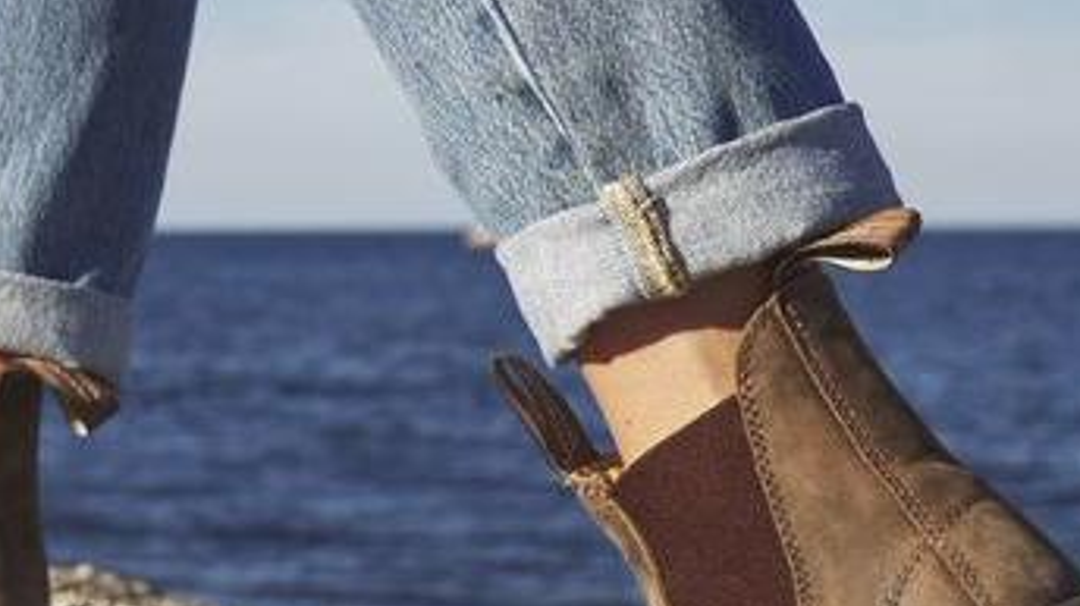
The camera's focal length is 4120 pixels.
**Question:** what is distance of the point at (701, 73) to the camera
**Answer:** The depth is 143.4cm.

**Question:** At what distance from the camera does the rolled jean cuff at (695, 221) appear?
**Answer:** 142.9cm, roughly.

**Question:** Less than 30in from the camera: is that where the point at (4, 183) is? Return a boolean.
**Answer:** false

